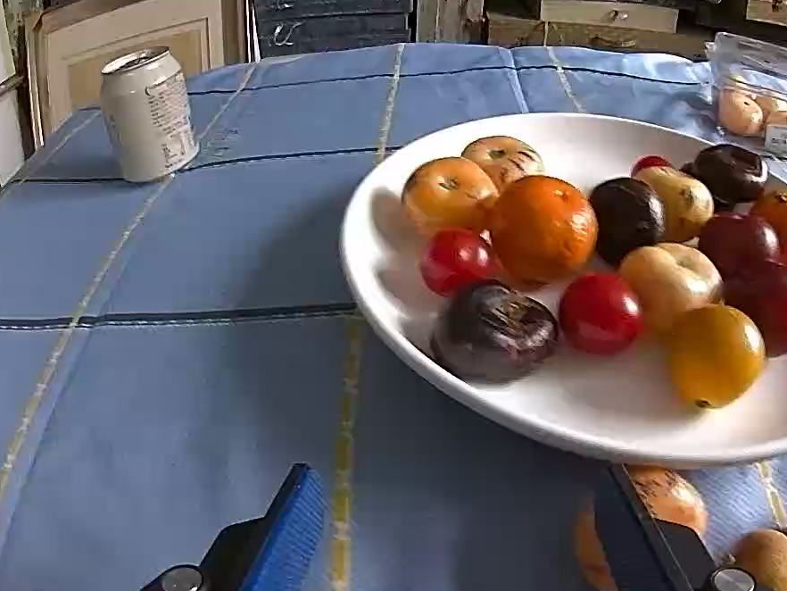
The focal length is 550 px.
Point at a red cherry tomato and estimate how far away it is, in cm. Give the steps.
Position in the image: (599, 312)
Opposite edges: (559, 313), (641, 313)
Apparent size = 641 - 559 = 82 px
Real size: about 3.2 cm
Depth = focal length * real size / apparent size = 550 * 3.2 / 82 = 21.5 cm
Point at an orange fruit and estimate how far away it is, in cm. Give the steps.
Position in the image: (539, 223)
Opposite edges: (495, 251), (589, 204)
Apparent size = sqrt((589 - 495)^2 + (251 - 204)^2) = 105 px
Real size: about 4.6 cm
Depth = focal length * real size / apparent size = 550 * 4.6 / 105 = 24.1 cm
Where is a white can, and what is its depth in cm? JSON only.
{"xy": [143, 86], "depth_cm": 29.4}
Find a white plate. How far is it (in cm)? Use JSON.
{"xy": [618, 409], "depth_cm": 19.5}
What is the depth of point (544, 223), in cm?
22.1
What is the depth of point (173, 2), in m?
0.956
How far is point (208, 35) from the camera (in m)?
1.014
